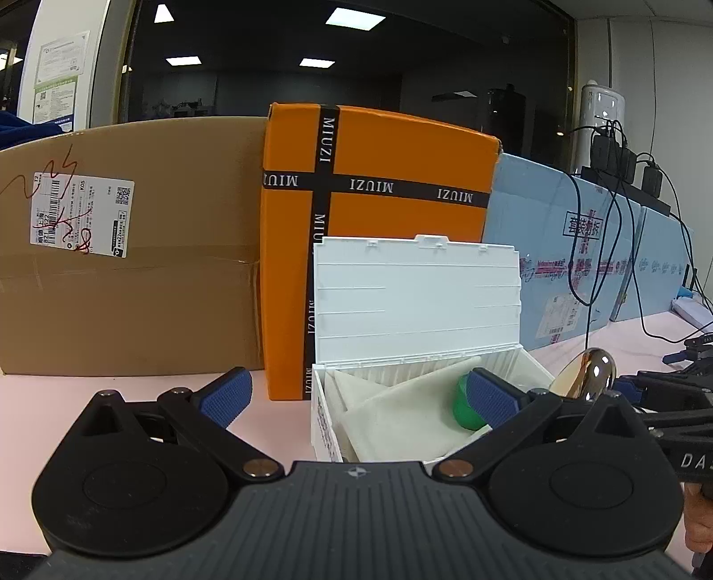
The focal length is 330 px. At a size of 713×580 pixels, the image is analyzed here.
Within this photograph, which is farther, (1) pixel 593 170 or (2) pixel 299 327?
(1) pixel 593 170

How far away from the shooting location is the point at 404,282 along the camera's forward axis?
28.1cm

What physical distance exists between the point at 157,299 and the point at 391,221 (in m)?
0.248

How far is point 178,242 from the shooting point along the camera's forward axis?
0.944ft

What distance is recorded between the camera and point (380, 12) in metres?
2.690

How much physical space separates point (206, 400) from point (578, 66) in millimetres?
3401

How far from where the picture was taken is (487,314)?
304mm

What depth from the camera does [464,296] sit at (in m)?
0.297

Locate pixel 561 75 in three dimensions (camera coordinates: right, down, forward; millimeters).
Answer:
(1931, -2044, 2213)

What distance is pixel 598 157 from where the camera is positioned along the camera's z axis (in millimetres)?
447

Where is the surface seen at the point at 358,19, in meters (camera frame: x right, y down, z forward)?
(0.006, -3.085, 2.858)

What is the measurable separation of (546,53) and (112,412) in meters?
3.831

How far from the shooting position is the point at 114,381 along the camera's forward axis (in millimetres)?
318

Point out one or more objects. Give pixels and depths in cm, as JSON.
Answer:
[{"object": "orange box", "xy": [379, 223], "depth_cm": 27.8}, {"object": "brown carton", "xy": [133, 275], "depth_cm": 28.3}]

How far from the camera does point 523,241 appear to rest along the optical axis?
0.382 m

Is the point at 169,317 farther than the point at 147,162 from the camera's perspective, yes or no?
Yes

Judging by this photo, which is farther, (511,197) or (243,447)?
(511,197)

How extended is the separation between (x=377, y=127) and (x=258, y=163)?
11.6cm
